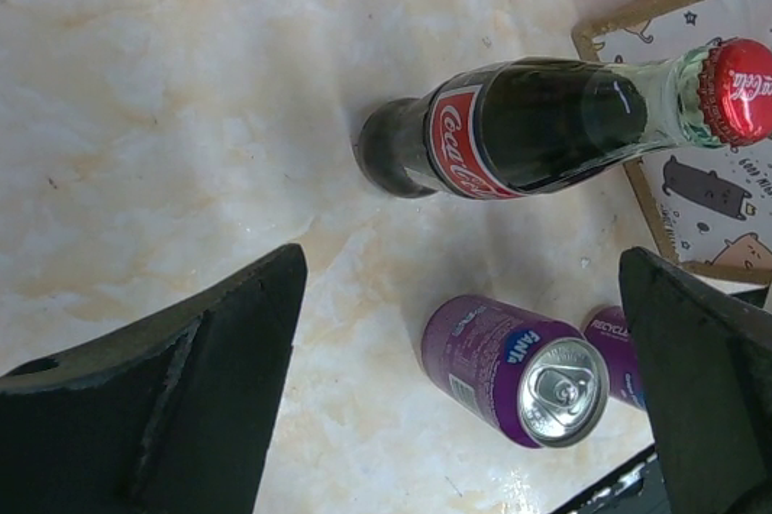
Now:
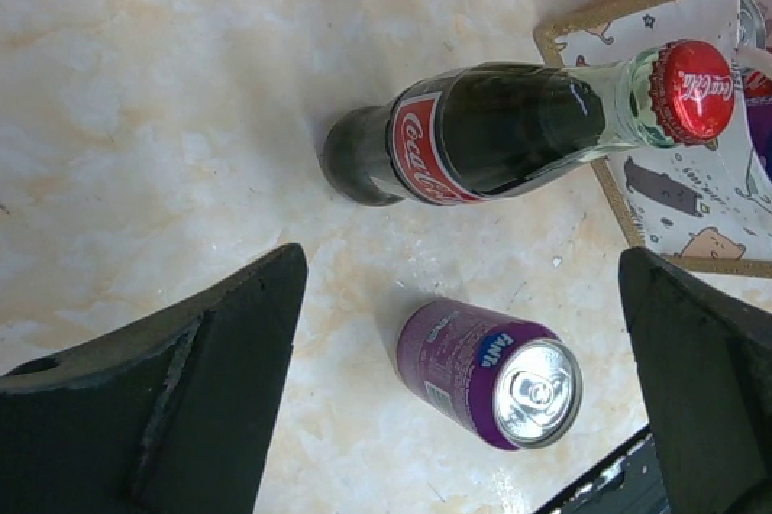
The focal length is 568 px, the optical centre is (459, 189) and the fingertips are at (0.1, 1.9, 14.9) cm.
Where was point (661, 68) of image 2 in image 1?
[711, 67]
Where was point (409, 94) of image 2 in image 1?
[448, 87]
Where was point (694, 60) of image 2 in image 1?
[745, 59]
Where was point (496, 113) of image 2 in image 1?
[536, 108]
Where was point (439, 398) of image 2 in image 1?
[463, 392]
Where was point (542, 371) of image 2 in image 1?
[567, 371]
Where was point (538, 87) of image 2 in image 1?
[580, 83]
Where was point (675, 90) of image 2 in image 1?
[725, 89]
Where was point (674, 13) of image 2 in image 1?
[717, 9]
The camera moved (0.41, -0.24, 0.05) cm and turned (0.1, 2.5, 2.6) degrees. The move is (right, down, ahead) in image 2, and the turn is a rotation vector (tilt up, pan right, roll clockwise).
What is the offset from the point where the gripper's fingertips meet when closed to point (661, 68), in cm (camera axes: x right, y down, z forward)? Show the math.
In image 1: (711, 67)
Lens distortion: small
With the camera's turn undone = (711, 67) rotated by (-0.1, -2.5, -2.6) degrees = (676, 60)
Disparity in x = 676 - 661 = 15 px
Pixels from centre = 676 - 459 = 217 px
Depth = (focal length · move right - pixels from centre · move ahead) / disparity = (568 · 0.41 - 217 · 0.05) / 15 = (232.88 - 10.85) / 15 = 222.03 / 15 = 14.8 cm
Right of the camera = (x - centre x) · depth / focal length = (661 - 459) · 14.8 / 568 = 5.3 cm
Down from the camera = (y - centre y) · depth / focal length = (68 - 189) · 14.8 / 568 = -3.2 cm
From the fingertips = (right, down, depth) - fingertips = (5.3, -3.2, 14.8) - (0.1, 1.9, 14.9) = (5.2, -5.1, -0.1) cm
Would closing now pinch that exact spot? no
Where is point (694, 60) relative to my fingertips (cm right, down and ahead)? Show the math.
In image 1: (745, 59)
Lens distortion: small
With the camera's turn undone = (745, 59) rotated by (-0.1, -2.5, -2.6) degrees = (709, 51)
Disparity in x = 709 - 694 = 15 px
Pixels from centre = 709 - 459 = 250 px
Depth = (focal length · move right - pixels from centre · move ahead) / disparity = (568 · 0.41 - 250 · 0.05) / 15 = (232.88 - 12.5) / 15 = 220.38 / 15 = 14.7 cm
Right of the camera = (x - centre x) · depth / focal length = (694 - 459) · 14.7 / 568 = 6.1 cm
Down from the camera = (y - centre y) · depth / focal length = (60 - 189) · 14.7 / 568 = -3.3 cm
From the fingertips = (right, down, depth) - fingertips = (6.1, -3.3, 14.7) - (0.1, 1.9, 14.9) = (6.0, -5.2, -0.2) cm
Would closing now pinch that exact spot? no
